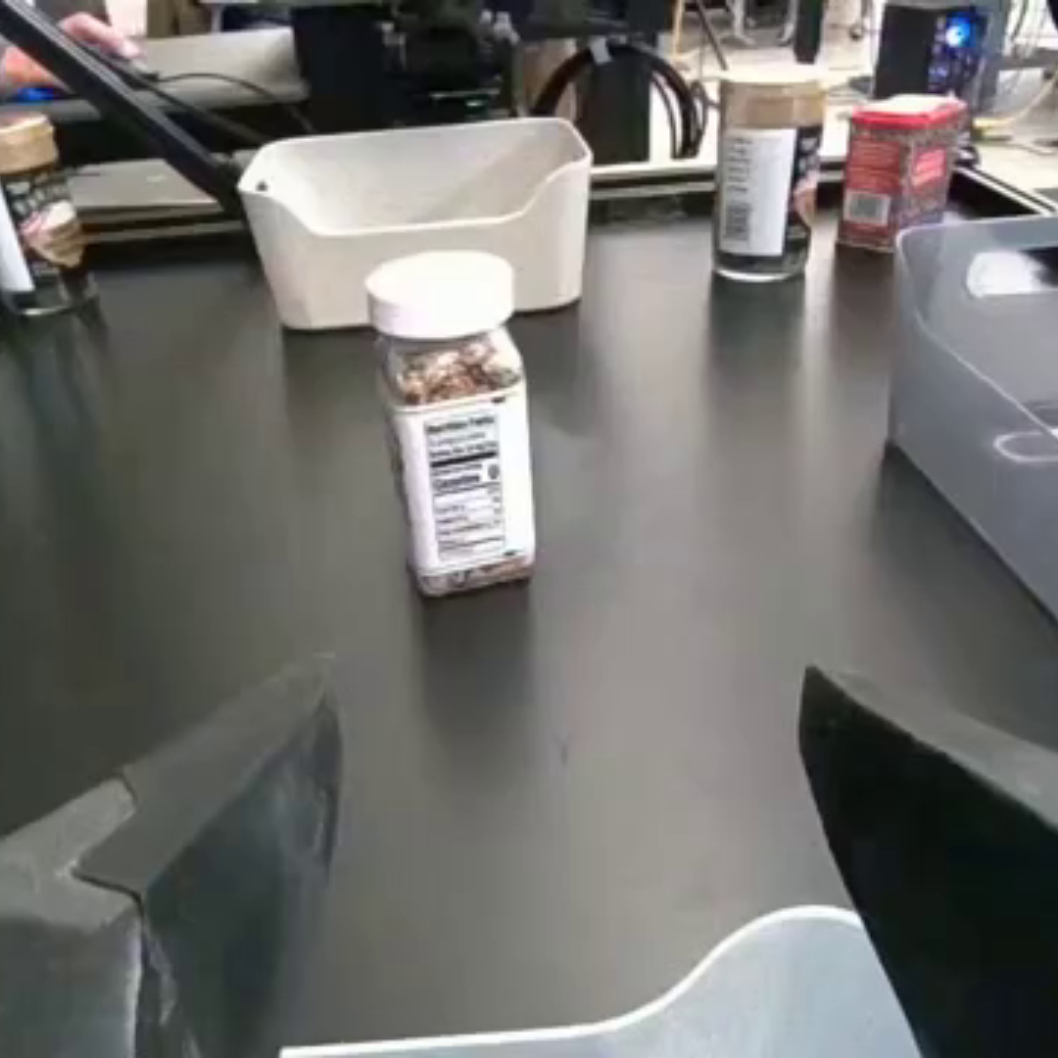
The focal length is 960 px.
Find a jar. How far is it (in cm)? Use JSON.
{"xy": [454, 383], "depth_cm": 29.7}
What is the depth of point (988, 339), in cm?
39.0
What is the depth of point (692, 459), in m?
0.408
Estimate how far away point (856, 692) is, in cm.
9.4
